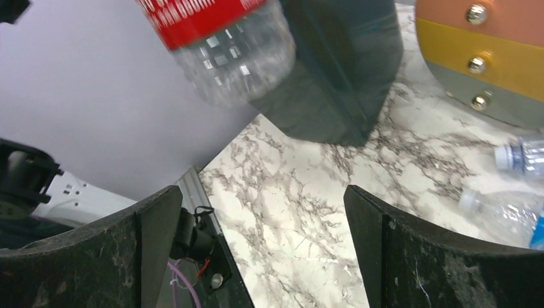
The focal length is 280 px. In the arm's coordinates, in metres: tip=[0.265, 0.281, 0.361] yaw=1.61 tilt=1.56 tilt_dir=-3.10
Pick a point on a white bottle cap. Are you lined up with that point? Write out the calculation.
White bottle cap: at (503, 151)
Spot straight below the gripper: (404, 301)
Error right in the image ≈ 0.183 m
Error up in the image ≈ 0.152 m
Image right, in the arm's axes = (cos(yaw), sin(yaw)) = (cos(1.61), sin(1.61)) = (-0.039, 0.999)
Image up, in the arm's axes = (-sin(yaw), cos(yaw)) = (-0.999, -0.039)
Move = error right × image right + error up × image up = 0.183 × (-0.039, 0.999) + 0.152 × (-0.999, -0.039) = (-0.159, 0.177) m
Goal = tip + move = (0.265, 0.281) + (-0.159, 0.177) = (0.106, 0.458) m
Distance to move = √((-0.159)² + 0.177²) = 0.238 m
Lined up (within 0.02 m)? 0.238 ≥ 0.02, so no
